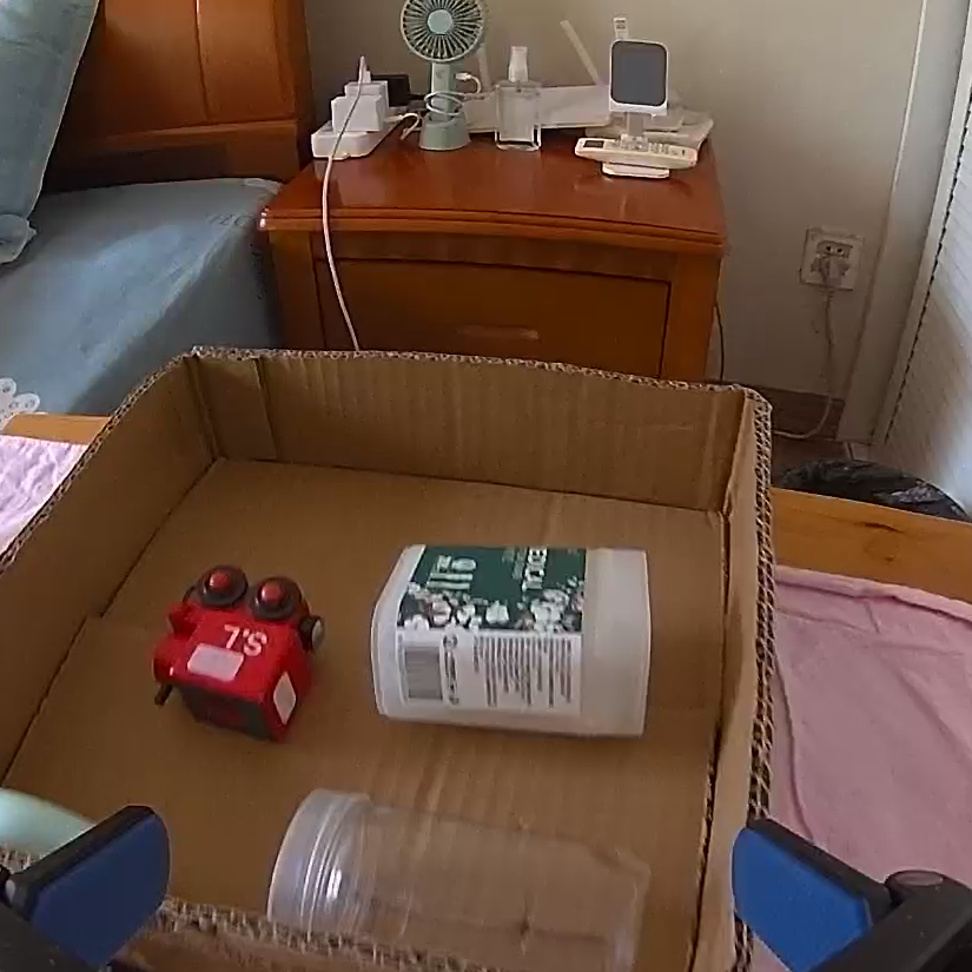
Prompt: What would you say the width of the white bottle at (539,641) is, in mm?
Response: 82 mm

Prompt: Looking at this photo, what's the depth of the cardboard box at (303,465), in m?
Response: 0.402 m

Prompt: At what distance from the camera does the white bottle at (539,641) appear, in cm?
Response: 25.2 cm

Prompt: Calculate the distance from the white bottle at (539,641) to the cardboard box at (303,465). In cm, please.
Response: 19.4 cm

